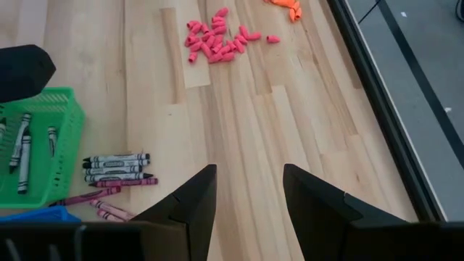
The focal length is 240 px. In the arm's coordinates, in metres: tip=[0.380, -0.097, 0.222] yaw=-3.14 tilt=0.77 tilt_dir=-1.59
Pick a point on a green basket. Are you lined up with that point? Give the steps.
Green basket: at (54, 108)
Spot straight below the gripper: (233, 212)
Offset right in the picture: about -0.261 m
Offset up in the picture: about 0.136 m
Picture right, in the arm's axes = (cos(yaw), sin(yaw)) = (cos(-3.14), sin(-3.14)) = (-1.000, -0.002)
Picture up, in the arm's axes = (-sin(yaw), cos(yaw)) = (0.002, -1.000)
Move = offset right * picture right + offset up * picture up = -0.261 * (-1.000, -0.002) + 0.136 * (0.002, -1.000) = (0.261, -0.135) m
Goal = tip + move = (0.380, -0.097) + (0.261, -0.135) = (0.641, -0.232) m
Distance to move = sqrt(0.261^2 + (-0.135)^2) = 0.294 m
Lined up (within 0.02 m)? 0.294 >= 0.02, so no
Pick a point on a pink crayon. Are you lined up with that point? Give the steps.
Pink crayon: at (98, 204)
Spot straight below the gripper: (233, 212)
Offset right in the picture: about -0.177 m
Offset up in the picture: about 0.007 m
Picture right, in the arm's axes = (cos(yaw), sin(yaw)) = (cos(-3.14), sin(-3.14)) = (-1.000, -0.002)
Picture up, in the arm's axes = (-sin(yaw), cos(yaw)) = (0.002, -1.000)
Move = offset right * picture right + offset up * picture up = -0.177 * (-1.000, -0.002) + 0.007 * (0.002, -1.000) = (0.177, -0.007) m
Goal = tip + move = (0.380, -0.097) + (0.177, -0.007) = (0.557, -0.104) m
Distance to move = sqrt(0.177^2 + (-0.007)^2) = 0.177 m
Lined up (within 0.02 m)? 0.177 >= 0.02, so no
